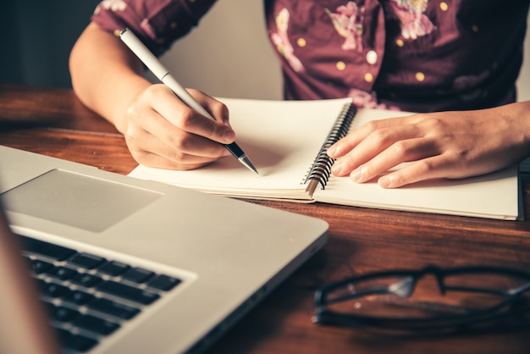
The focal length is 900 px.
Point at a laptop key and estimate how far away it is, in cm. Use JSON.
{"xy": [128, 292], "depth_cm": 44.9}
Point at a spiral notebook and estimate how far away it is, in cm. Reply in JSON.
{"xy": [309, 166], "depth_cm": 60.5}
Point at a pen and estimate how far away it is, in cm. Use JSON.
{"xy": [175, 87], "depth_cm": 62.3}
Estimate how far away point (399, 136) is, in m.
0.596
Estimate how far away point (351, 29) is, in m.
0.783
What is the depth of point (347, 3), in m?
0.768
